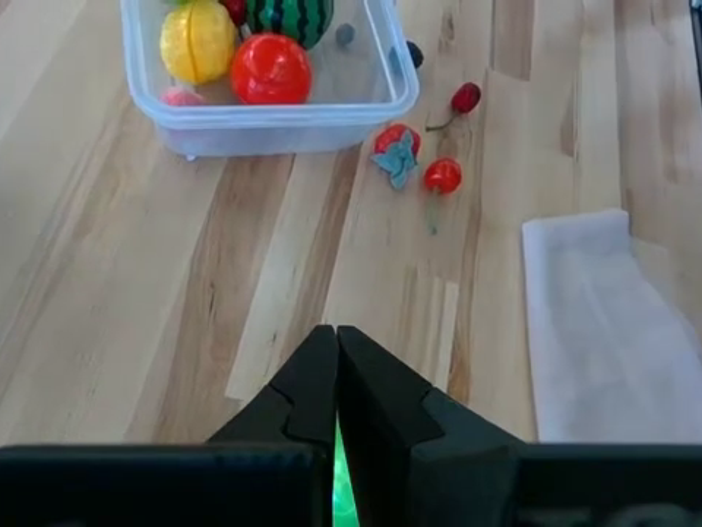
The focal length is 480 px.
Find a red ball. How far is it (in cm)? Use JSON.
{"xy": [272, 73], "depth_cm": 30.3}
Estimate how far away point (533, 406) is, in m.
0.301
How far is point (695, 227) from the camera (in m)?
0.390
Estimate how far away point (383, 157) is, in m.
0.334
